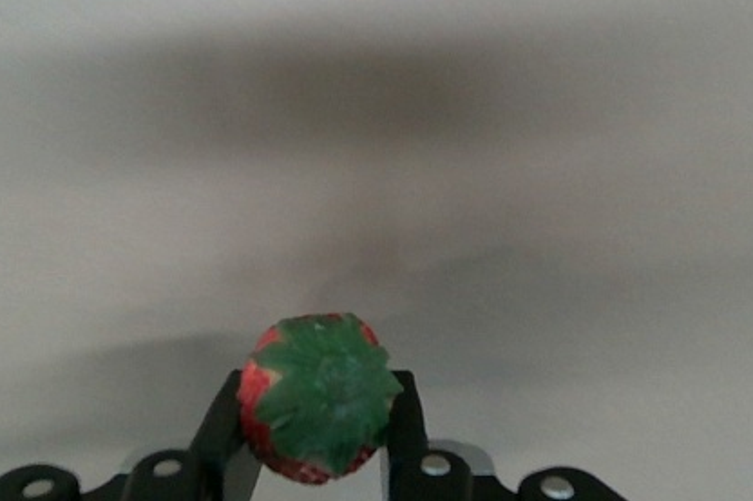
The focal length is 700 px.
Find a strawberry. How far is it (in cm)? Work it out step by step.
Location: (317, 384)
Endpoints: (285, 321), (349, 473)
Apparent size = sqrt((349 - 285)**2 + (473 - 321)**2) = 165 px
True size ~ 3.1 cm
Depth = focal length * true size / apparent size = 700 * 3.1 / 165 = 13.2 cm
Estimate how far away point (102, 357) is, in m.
0.171
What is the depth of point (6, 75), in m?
0.152
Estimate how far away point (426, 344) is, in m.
0.175
